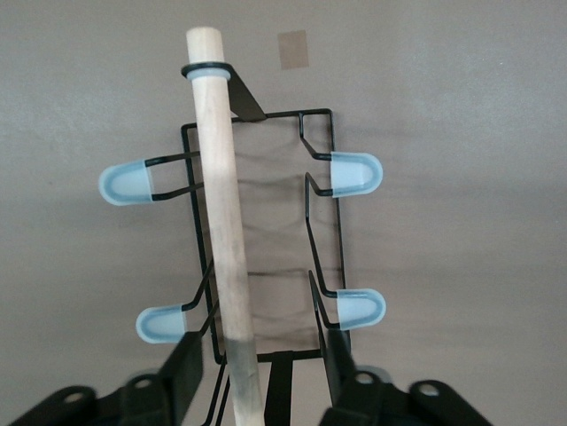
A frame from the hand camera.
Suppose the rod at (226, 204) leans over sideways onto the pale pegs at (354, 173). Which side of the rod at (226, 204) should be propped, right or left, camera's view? Right.
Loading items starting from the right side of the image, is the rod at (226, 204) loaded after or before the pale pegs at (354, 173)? After.
